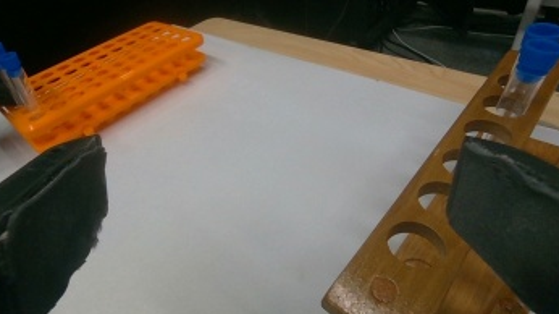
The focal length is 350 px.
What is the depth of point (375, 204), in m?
0.270
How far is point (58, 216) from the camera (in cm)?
6.8
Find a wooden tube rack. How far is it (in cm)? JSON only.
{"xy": [425, 282], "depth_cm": 13.5}
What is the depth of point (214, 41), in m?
0.561
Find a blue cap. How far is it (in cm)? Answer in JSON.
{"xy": [542, 50], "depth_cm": 17.7}
